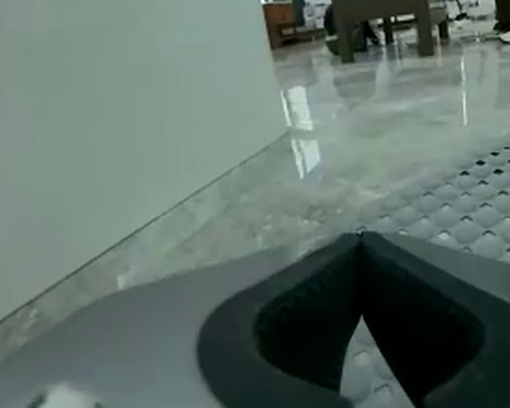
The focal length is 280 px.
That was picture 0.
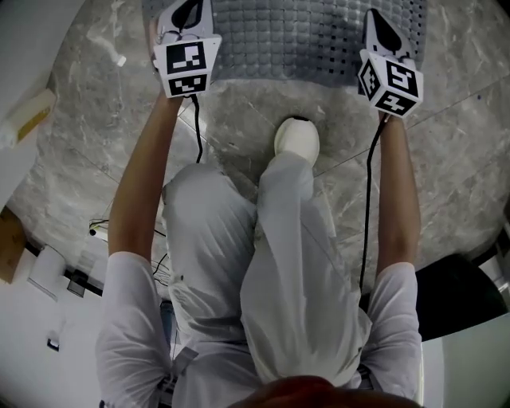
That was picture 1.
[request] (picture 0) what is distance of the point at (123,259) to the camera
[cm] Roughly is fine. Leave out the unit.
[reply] 35
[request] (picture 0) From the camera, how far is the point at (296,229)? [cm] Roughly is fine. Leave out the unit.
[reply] 30
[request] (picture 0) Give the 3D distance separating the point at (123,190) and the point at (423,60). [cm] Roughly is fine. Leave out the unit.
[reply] 103
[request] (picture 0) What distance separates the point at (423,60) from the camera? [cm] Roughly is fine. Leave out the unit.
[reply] 82
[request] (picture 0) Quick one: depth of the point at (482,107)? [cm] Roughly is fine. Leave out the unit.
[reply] 37
